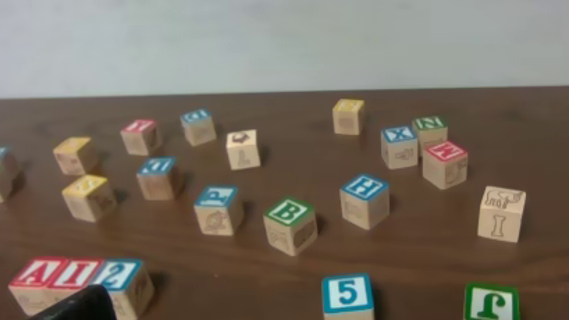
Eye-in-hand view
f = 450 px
From the image, the width of the blue-edged cube @ (366, 189) is estimated at 0.039 m.
